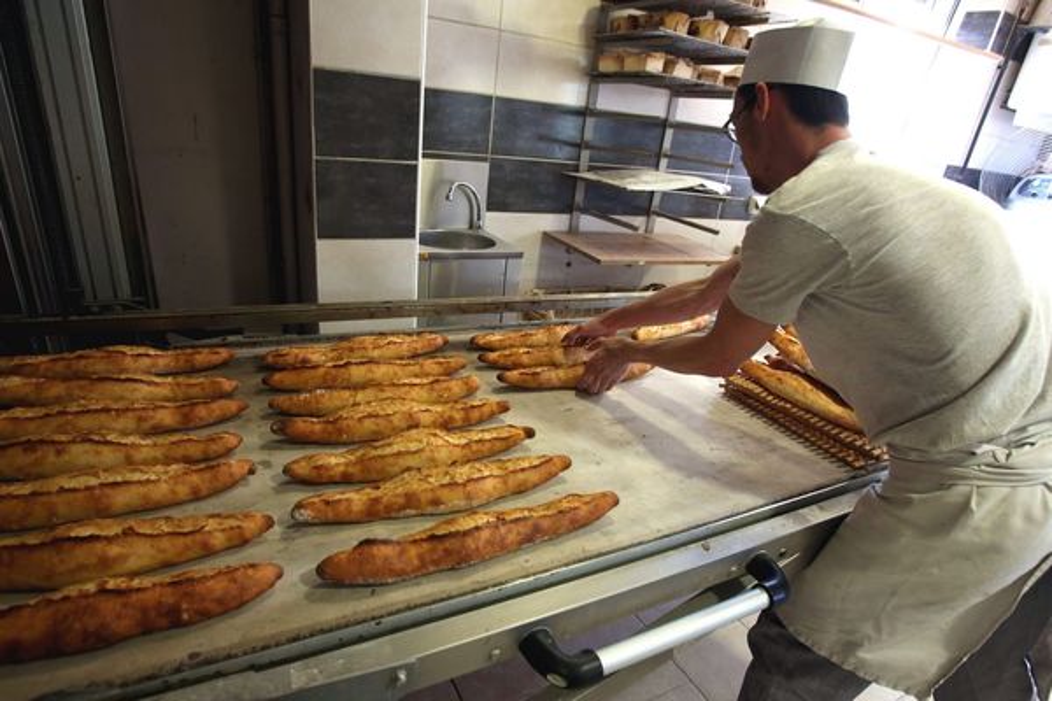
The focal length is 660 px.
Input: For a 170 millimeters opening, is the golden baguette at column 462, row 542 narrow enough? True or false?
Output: True
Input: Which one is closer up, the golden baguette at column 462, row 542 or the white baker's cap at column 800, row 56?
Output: The golden baguette
